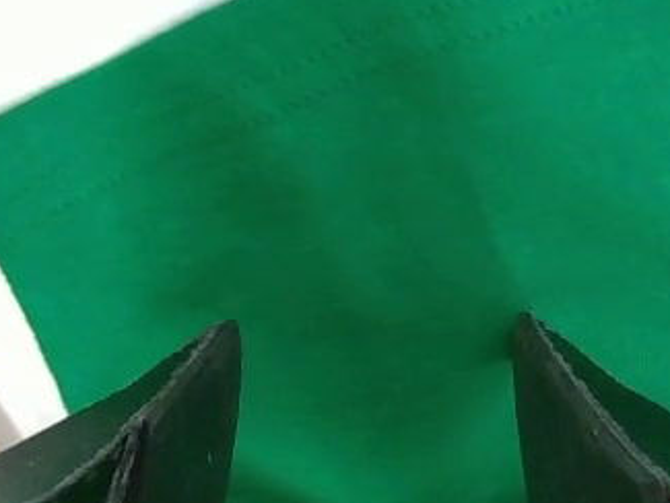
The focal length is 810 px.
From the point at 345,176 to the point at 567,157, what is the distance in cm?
4.0

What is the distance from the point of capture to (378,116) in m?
0.145

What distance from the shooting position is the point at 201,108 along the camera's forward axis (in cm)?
15.1

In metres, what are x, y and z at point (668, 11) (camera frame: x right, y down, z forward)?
(0.056, -0.040, 0.131)

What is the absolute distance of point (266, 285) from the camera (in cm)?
15.8

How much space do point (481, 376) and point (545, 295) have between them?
2.1 centimetres

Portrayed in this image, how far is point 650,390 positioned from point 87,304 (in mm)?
112

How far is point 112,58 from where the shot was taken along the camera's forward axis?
15.3 cm

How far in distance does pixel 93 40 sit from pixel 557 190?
90 mm

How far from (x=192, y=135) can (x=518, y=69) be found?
0.200ft

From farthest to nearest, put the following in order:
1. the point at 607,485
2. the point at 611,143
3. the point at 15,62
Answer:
1. the point at 15,62
2. the point at 611,143
3. the point at 607,485

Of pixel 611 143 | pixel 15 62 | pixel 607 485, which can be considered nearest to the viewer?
pixel 607 485

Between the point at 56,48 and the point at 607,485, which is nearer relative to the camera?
the point at 607,485

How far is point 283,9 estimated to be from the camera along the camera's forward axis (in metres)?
0.144

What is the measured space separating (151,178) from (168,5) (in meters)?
0.032

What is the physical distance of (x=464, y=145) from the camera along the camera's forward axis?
14.3cm

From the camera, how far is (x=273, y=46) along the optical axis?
5.75 inches

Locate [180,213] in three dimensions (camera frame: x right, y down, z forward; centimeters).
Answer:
(-3.0, -0.7, 15.7)

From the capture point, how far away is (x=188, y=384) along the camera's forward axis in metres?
0.112

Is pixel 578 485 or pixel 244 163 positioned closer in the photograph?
pixel 578 485

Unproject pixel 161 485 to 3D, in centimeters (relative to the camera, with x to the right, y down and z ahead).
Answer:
(-2.1, 2.8, 9.8)

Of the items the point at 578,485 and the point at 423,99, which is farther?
the point at 423,99

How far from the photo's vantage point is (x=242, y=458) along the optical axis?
0.169 meters
